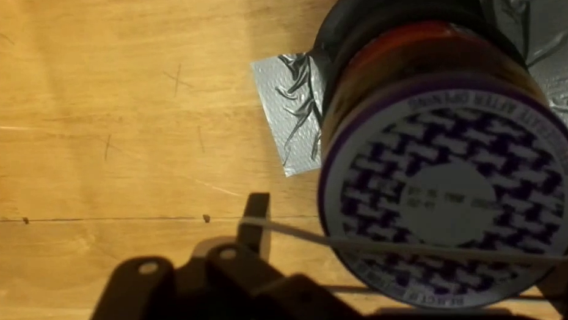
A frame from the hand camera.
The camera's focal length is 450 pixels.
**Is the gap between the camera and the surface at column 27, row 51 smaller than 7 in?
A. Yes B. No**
B.

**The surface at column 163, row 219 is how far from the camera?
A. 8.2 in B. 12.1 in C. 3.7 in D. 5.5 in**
B.

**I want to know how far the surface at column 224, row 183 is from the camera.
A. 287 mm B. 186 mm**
A.

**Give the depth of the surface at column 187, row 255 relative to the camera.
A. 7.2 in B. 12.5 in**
B.

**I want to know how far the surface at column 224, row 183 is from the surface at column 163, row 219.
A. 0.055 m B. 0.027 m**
A.

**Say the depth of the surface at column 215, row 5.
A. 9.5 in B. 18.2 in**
A.

